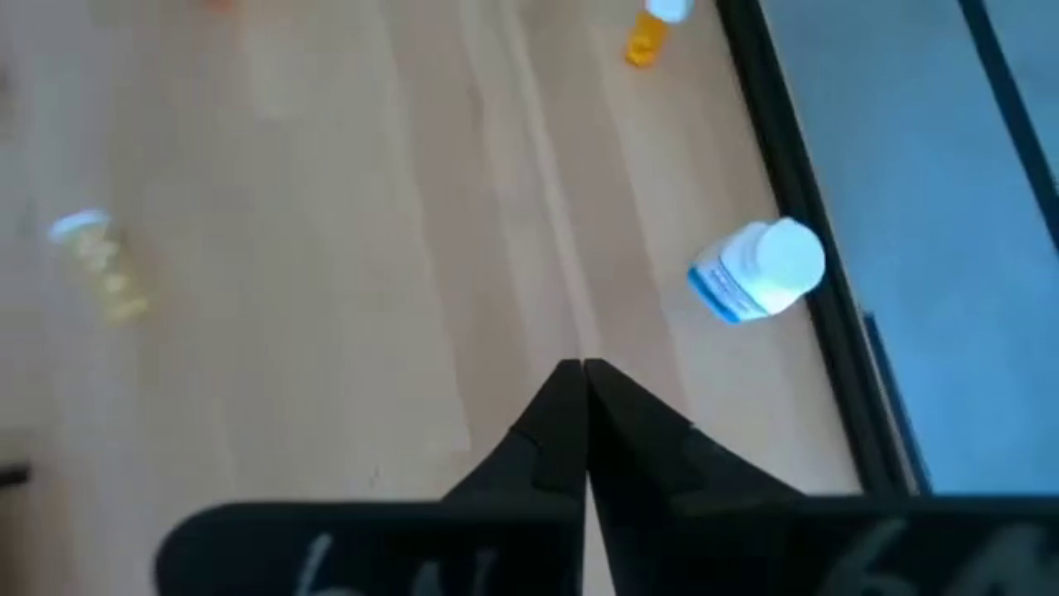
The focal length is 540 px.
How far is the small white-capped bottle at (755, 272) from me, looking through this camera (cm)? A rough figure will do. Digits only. 28
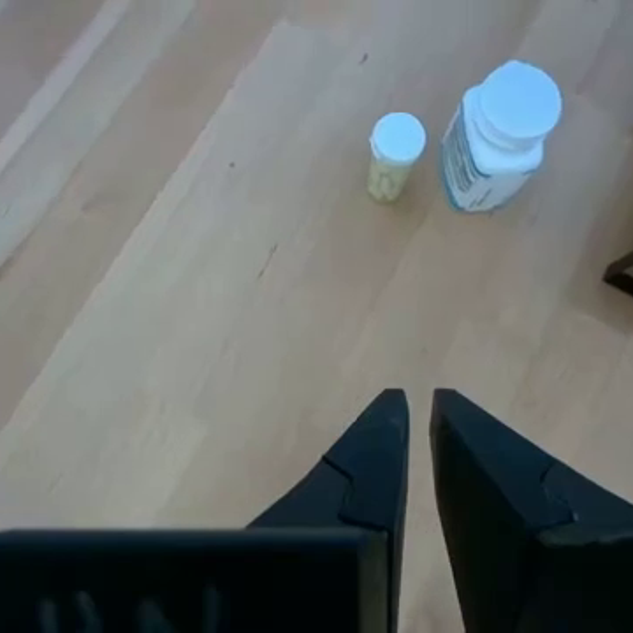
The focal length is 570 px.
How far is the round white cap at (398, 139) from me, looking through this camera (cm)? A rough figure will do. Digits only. 28
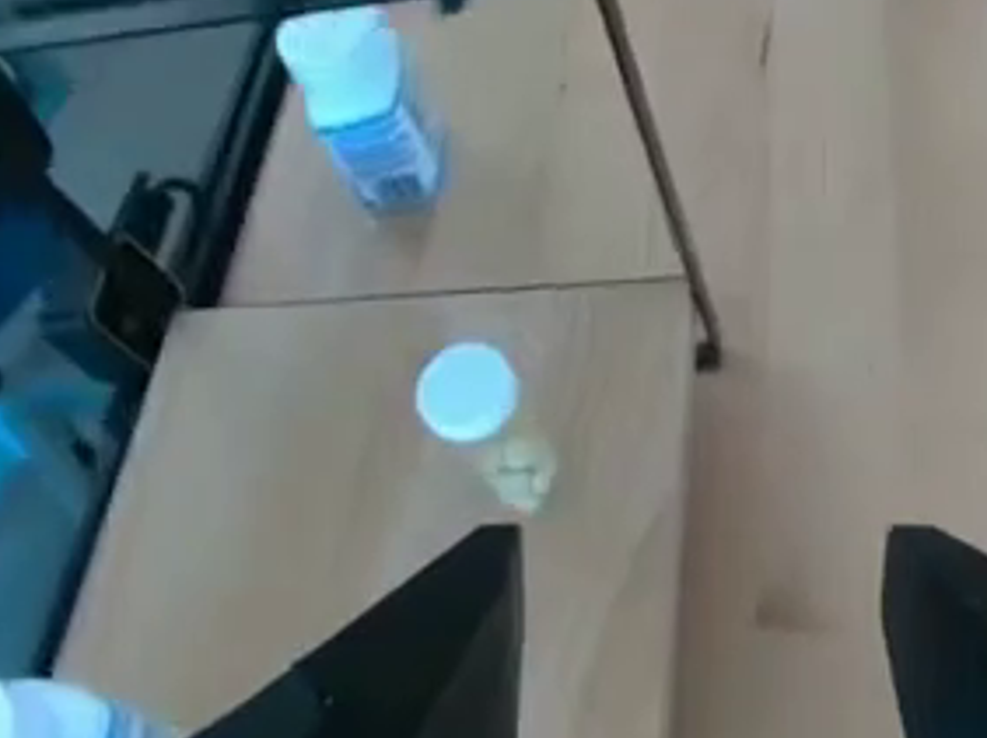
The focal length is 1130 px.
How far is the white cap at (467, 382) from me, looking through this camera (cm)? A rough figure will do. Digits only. 30
